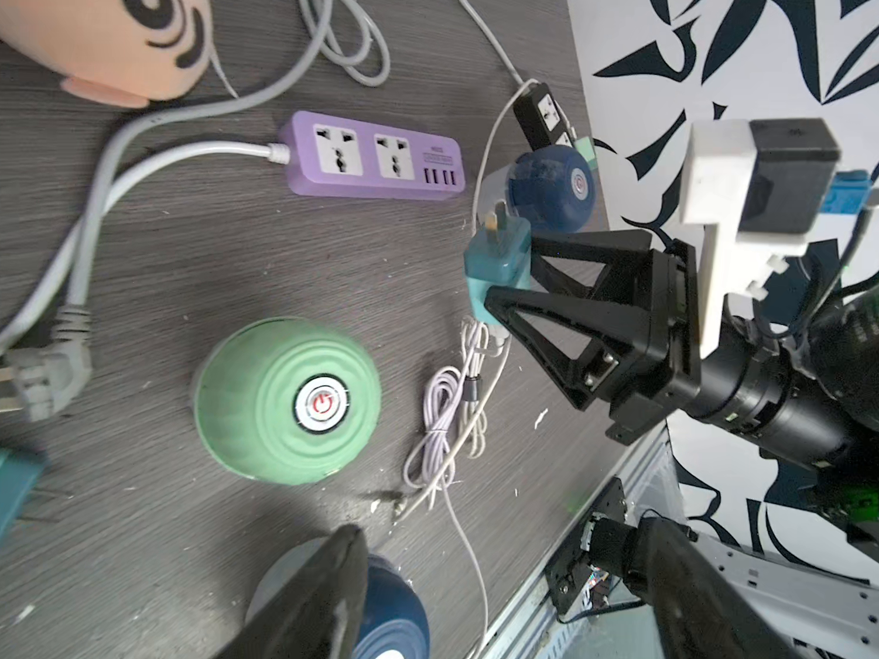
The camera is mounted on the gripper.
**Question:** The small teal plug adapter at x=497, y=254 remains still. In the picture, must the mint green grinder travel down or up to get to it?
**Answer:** up

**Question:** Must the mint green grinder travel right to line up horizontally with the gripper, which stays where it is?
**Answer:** yes

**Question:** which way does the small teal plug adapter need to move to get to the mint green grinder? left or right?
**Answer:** left

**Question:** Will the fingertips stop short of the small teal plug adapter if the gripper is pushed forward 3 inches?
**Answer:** yes

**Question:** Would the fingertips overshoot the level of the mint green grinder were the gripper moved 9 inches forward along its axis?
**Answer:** yes

